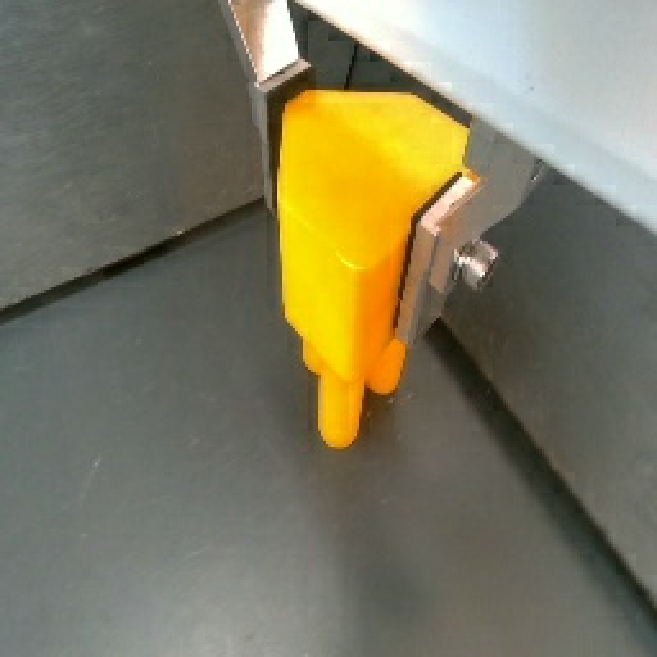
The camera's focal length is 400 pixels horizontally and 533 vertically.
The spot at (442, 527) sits 16.9cm from the camera.
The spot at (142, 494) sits 17.5cm from the camera.
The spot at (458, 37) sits 6.9cm from the camera.
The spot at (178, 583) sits 15.8cm from the camera.
